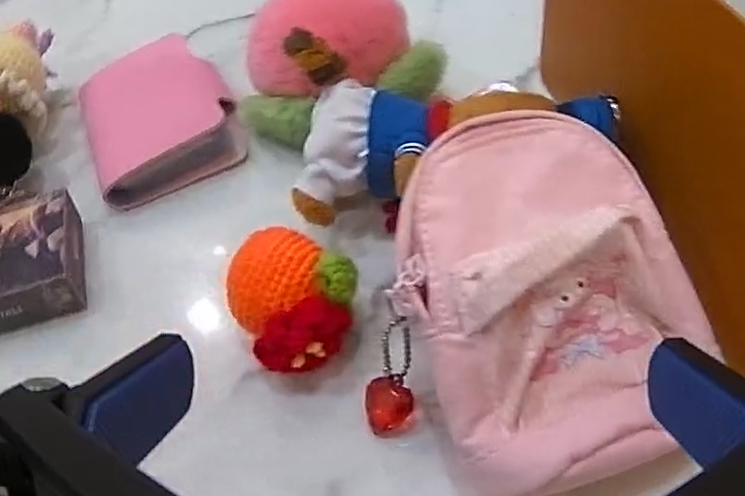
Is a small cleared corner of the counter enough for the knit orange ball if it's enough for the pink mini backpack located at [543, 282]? Yes
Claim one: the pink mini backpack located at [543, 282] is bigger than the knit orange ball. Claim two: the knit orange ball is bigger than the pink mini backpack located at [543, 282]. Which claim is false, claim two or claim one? Claim two
